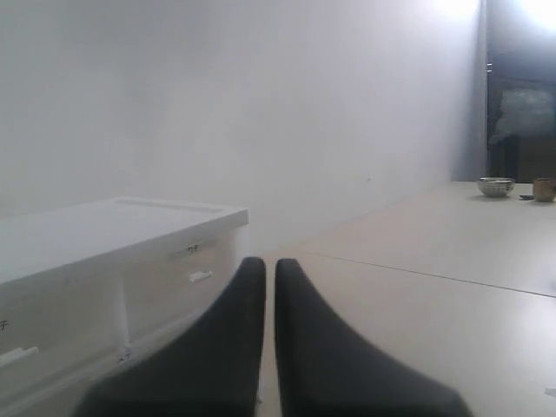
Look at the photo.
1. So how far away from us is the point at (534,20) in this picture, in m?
2.054 m.
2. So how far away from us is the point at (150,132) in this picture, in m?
0.743 m.
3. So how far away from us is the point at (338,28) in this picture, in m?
1.175 m.
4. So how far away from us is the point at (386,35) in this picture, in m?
1.380 m.
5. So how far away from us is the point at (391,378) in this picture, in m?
0.061 m.
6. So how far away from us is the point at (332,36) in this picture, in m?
1.156 m.
